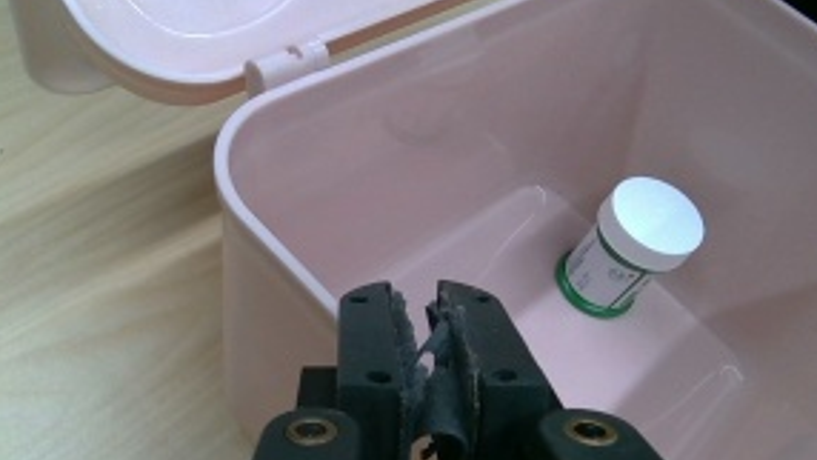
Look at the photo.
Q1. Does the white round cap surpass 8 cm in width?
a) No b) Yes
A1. a) No

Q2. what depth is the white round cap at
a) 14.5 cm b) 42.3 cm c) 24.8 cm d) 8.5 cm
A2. c) 24.8 cm

